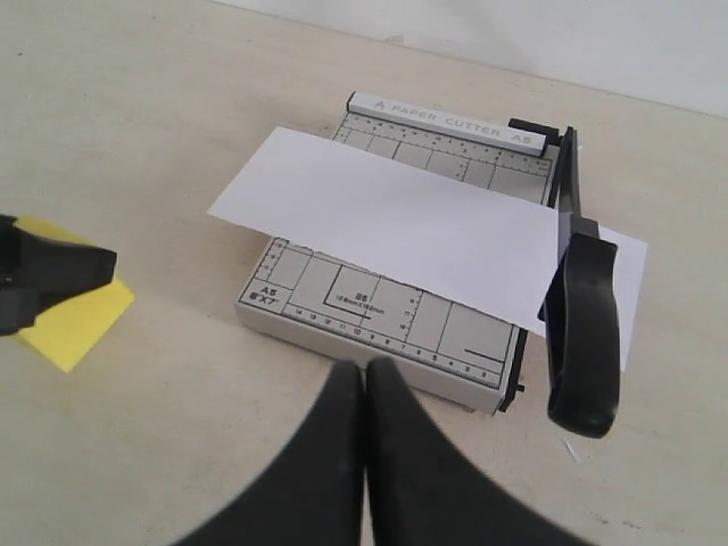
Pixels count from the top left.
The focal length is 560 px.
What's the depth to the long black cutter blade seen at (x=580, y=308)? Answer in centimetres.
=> 21.0 cm
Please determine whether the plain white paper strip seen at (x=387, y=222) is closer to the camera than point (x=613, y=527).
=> no
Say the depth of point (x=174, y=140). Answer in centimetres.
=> 51.8 cm
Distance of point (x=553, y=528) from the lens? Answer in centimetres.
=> 6.1 cm
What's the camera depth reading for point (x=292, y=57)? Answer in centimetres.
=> 59.6 cm
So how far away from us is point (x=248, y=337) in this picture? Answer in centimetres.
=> 39.2 cm
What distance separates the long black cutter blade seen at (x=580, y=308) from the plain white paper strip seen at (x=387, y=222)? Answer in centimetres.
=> 20.9 cm
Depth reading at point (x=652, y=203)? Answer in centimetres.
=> 46.2 cm
